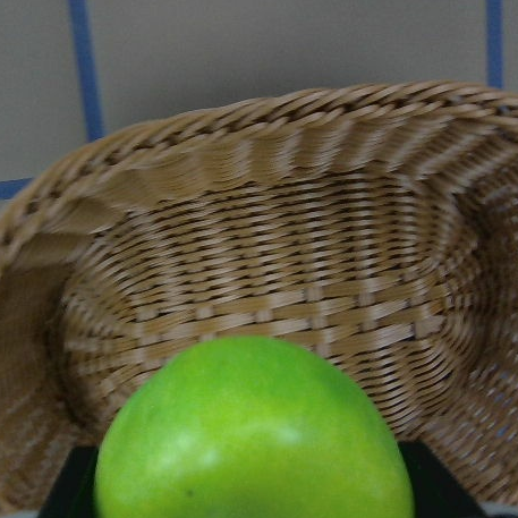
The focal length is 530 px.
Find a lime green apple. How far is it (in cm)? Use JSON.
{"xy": [247, 442], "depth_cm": 14.1}
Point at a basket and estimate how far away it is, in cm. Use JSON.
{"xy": [371, 224], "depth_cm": 30.8}
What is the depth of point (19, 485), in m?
0.255
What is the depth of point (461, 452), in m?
0.311
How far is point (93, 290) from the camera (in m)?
0.294
